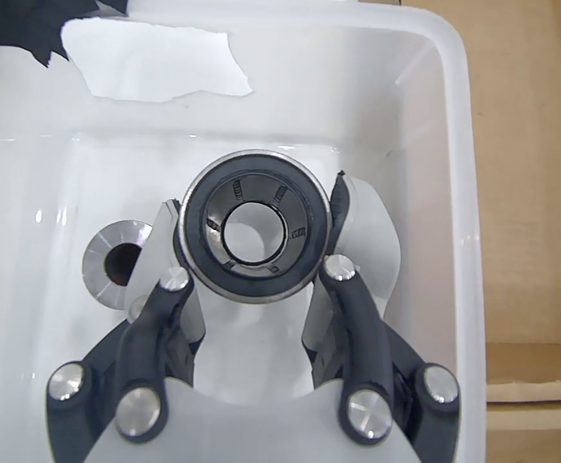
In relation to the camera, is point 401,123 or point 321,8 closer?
point 321,8

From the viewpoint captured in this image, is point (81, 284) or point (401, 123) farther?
point (81, 284)

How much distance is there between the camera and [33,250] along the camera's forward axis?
0.170 m

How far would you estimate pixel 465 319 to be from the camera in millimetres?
93

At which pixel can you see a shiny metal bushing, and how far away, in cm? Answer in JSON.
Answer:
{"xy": [113, 262], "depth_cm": 13.1}

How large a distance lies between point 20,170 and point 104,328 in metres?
0.101

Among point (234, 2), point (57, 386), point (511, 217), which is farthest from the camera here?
point (511, 217)

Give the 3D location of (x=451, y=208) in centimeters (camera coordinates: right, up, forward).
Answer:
(5.3, 0.7, 9.7)

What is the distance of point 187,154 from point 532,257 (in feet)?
0.754

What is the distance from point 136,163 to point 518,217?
0.810 ft

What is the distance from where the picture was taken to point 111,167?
0.182 m

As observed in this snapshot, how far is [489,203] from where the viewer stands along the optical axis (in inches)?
7.76

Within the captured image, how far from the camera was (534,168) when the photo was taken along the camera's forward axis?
0.662ft

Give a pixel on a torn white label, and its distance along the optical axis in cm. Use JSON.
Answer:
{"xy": [157, 65], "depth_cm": 12.2}

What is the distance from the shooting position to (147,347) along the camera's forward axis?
0.234 feet

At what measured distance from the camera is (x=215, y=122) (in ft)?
0.571

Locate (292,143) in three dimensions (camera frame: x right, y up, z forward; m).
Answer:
(0.006, 0.056, 0.192)

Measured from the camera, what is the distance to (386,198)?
5.59 inches

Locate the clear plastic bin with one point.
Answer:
(446,65)

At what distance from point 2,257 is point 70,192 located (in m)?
0.050

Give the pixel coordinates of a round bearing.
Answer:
(310, 225)
